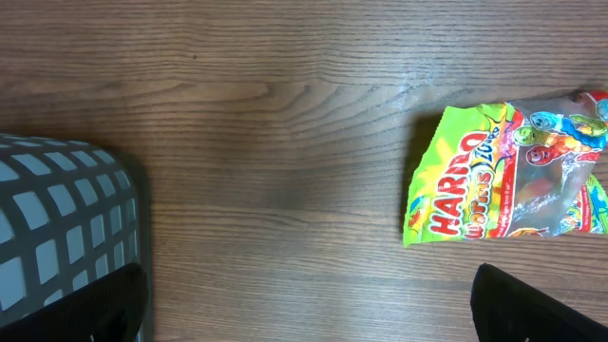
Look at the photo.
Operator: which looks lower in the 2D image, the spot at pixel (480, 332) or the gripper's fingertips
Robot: In the 2D image, the spot at pixel (480, 332) appears lower than the gripper's fingertips.
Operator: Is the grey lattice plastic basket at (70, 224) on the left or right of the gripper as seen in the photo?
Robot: From what I can see, left.
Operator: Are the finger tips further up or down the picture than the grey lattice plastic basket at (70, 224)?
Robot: In the picture, the finger tips appear further down.
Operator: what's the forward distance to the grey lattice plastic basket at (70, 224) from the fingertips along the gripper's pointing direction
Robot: The grey lattice plastic basket at (70, 224): 9.0 cm.
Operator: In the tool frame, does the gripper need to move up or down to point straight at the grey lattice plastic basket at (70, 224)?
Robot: You'd move down.
